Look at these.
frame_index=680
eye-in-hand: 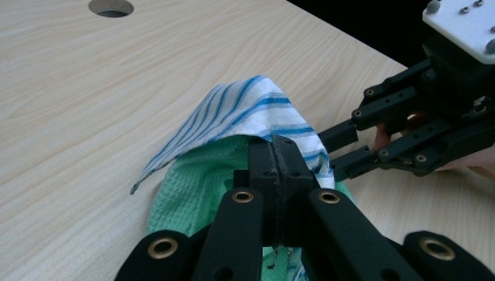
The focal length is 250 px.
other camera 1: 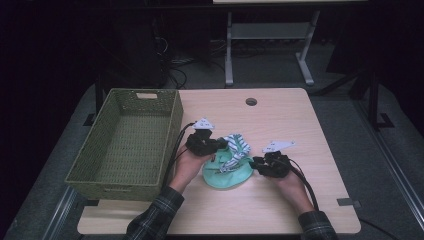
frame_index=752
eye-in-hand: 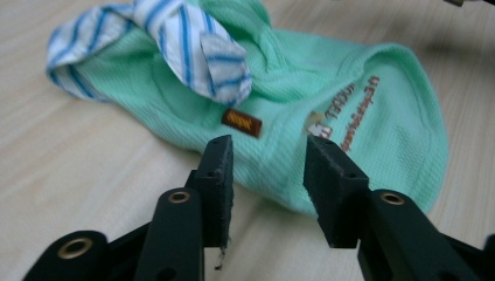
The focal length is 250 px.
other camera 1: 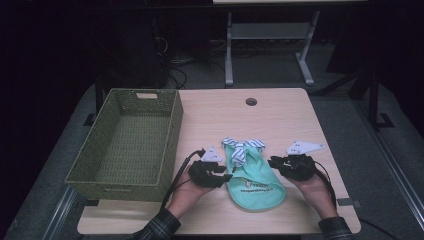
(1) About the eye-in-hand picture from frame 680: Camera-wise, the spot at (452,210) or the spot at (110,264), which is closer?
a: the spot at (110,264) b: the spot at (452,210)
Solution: a
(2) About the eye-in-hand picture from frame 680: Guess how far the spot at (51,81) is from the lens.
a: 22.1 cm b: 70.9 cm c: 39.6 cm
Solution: a
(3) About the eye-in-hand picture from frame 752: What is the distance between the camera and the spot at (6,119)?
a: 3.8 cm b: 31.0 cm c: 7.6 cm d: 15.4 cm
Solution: d
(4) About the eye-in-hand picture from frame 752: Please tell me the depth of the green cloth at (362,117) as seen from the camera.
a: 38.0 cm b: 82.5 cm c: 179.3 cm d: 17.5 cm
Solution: d
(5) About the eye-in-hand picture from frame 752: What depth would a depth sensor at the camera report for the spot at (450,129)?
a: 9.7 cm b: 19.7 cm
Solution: b
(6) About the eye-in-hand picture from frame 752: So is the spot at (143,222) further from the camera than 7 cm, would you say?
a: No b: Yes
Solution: b
